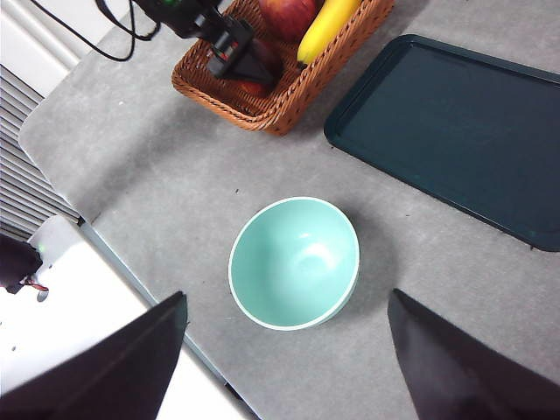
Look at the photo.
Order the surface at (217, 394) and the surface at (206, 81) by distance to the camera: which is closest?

surface at (217, 394)

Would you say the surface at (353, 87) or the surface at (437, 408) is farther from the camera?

surface at (353, 87)

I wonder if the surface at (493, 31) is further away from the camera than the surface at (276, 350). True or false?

true

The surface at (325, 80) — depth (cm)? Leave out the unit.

47.5

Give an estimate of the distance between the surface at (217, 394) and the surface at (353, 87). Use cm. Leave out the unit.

36.0

